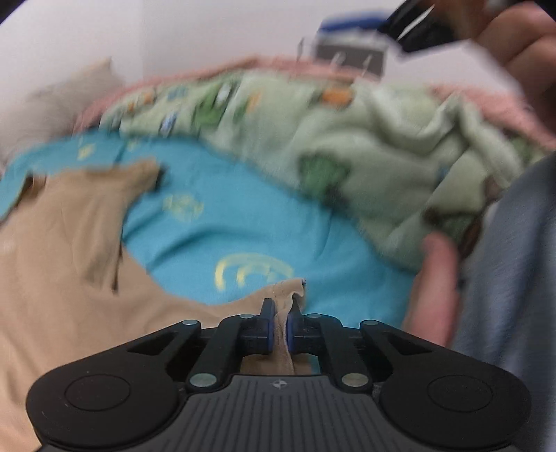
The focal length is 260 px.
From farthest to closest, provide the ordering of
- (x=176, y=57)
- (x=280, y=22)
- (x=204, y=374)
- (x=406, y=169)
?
(x=176, y=57) → (x=280, y=22) → (x=406, y=169) → (x=204, y=374)

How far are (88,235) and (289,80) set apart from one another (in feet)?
1.208

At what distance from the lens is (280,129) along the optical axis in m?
0.334

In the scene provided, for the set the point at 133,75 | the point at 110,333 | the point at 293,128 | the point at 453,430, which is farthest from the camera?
the point at 133,75

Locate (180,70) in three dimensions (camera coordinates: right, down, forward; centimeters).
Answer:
(-42.4, -73.8, 86.9)

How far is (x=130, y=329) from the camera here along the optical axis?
16.2 cm

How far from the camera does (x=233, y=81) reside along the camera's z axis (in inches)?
18.27

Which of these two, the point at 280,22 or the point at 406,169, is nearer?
the point at 406,169

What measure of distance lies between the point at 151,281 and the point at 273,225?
0.149 meters

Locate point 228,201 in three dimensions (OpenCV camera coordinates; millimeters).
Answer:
(-69, -57, 342)

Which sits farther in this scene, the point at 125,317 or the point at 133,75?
the point at 133,75

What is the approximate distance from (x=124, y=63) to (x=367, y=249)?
1.413 m

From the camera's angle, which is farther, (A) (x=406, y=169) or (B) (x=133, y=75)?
(B) (x=133, y=75)

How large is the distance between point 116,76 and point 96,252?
3.764 feet

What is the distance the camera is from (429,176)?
239 mm

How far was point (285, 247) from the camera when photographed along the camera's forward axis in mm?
261

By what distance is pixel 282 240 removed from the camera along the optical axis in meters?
0.273

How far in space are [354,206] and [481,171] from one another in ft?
0.519

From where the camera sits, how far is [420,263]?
0.809ft

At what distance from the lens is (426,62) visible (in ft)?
1.471

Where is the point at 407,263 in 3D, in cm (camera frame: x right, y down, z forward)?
(13.6, 2.2, 25.3)

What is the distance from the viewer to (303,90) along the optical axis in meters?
0.314

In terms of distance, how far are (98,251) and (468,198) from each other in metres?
0.385
